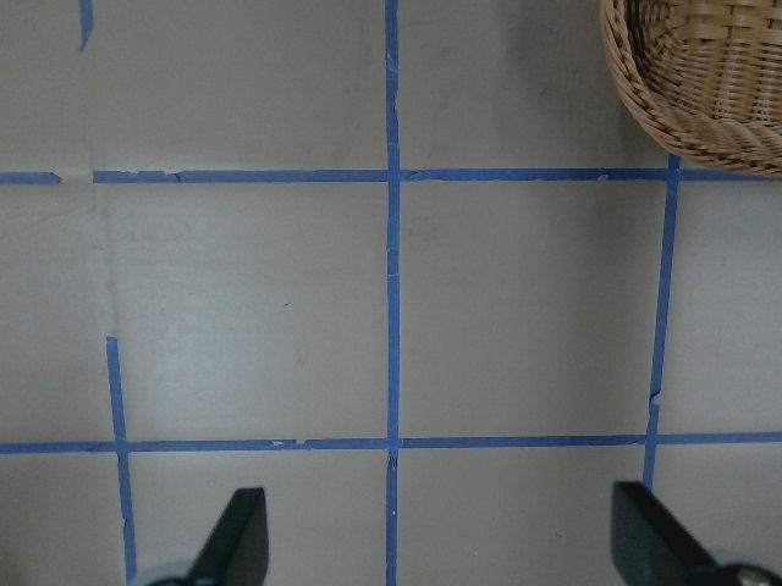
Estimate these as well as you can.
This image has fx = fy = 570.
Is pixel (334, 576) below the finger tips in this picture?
yes
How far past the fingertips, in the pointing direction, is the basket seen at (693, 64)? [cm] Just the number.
31.5
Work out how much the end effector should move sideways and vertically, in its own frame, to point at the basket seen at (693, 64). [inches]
right by 8.9 and up by 8.1
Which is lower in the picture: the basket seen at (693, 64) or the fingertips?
the fingertips
